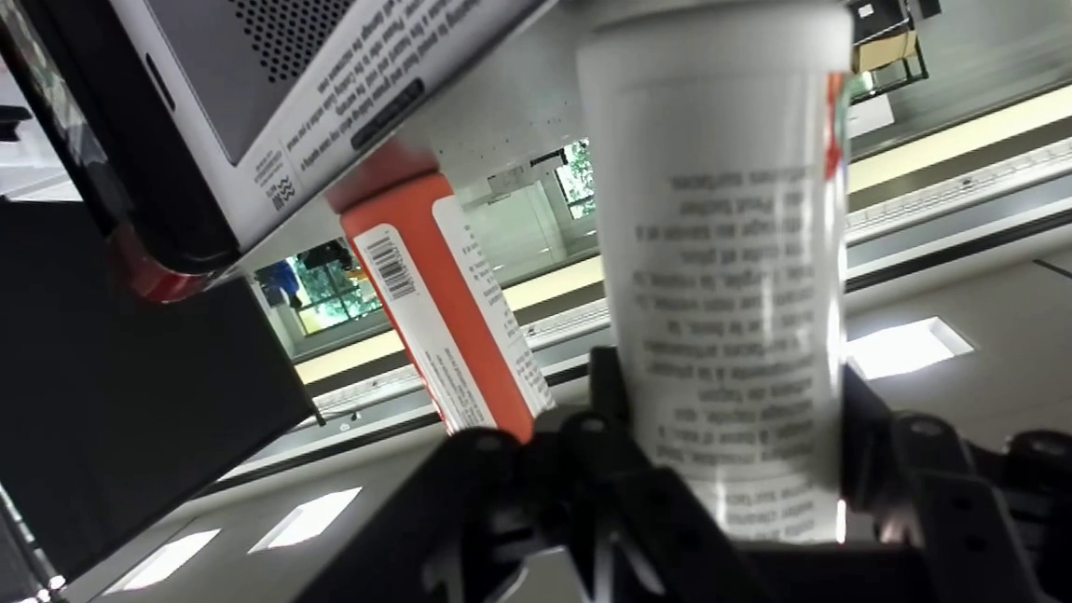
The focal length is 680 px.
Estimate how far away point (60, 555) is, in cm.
131.8
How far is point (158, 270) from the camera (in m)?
0.31
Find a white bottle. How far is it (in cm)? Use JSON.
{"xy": [710, 79], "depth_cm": 11.2}
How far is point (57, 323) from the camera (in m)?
1.38
